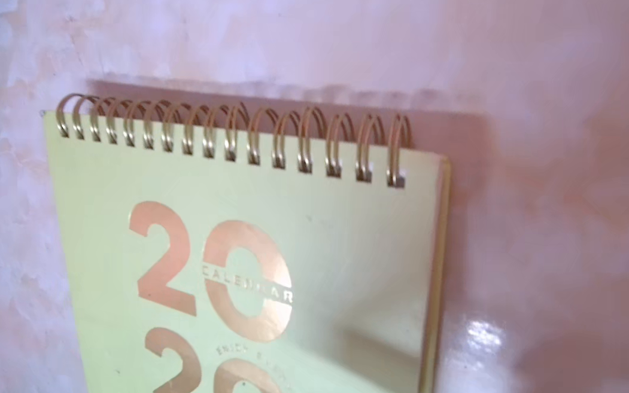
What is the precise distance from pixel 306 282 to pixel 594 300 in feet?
0.236

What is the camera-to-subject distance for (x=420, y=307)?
98mm

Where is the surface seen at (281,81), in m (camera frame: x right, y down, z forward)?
(-0.009, -0.031, 0.120)

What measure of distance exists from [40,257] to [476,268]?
0.730ft

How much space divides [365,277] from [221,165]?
52 mm

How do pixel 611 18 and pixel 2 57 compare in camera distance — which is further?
pixel 2 57

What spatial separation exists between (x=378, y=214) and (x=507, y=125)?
35 mm

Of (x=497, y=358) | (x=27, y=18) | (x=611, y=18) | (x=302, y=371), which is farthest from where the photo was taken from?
(x=27, y=18)

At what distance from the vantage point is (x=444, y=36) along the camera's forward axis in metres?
0.093

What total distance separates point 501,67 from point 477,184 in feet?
0.082

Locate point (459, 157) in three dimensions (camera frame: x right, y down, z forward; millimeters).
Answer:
(36, -9, 95)

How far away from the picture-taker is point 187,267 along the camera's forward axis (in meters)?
0.139

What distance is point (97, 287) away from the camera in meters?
0.170

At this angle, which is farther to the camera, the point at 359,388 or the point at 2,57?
the point at 2,57

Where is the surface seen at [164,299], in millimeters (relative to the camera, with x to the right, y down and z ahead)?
(-53, 35, 149)

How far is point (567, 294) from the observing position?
8.7cm

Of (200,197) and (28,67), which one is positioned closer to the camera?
(200,197)

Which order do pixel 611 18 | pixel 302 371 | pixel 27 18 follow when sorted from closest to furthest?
pixel 611 18 < pixel 302 371 < pixel 27 18

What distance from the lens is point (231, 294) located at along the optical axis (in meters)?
0.131

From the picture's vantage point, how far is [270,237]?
0.117 metres

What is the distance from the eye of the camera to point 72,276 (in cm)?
17.7

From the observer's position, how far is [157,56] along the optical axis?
0.480 feet
